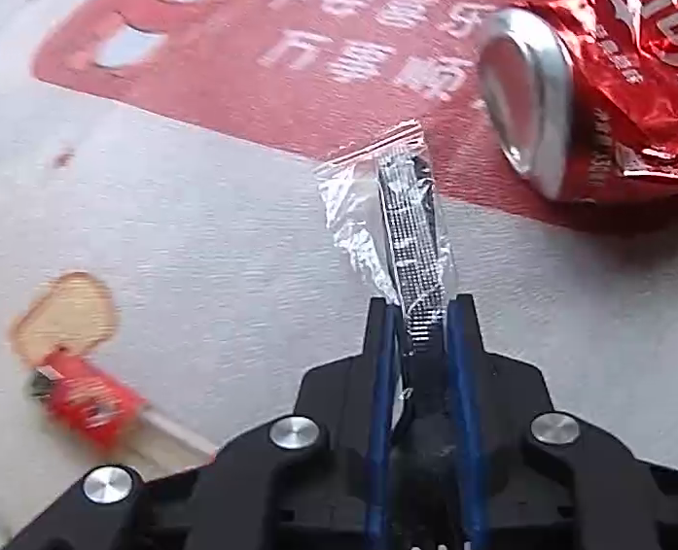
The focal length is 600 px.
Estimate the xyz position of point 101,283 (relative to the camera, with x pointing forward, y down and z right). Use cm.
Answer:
(21.8, 0.6, -9.1)

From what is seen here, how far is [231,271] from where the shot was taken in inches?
8.20

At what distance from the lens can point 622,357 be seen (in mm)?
159

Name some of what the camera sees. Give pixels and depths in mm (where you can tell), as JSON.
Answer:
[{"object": "crushed red cola can", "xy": [631, 87], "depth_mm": 153}, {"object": "small red wrapper", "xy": [86, 395], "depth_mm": 181}, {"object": "clear wrapper", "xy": [404, 218]}]

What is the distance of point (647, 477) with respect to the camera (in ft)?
0.24

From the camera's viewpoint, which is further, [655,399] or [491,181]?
[491,181]

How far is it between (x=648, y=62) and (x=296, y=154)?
0.442ft

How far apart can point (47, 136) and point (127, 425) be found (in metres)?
0.17

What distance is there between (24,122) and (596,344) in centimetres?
29.6

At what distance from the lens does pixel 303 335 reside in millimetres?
189

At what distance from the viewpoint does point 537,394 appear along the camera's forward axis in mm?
94

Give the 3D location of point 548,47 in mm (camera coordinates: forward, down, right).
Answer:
(154, -64, 59)

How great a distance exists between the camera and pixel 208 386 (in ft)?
0.61

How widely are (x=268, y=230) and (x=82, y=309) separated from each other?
7.9 cm

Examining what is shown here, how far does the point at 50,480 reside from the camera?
179 mm

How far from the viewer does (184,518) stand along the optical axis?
76 mm

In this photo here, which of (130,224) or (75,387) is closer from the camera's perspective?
(75,387)

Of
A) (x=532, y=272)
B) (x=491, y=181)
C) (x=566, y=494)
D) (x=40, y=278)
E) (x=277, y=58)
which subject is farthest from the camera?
(x=277, y=58)
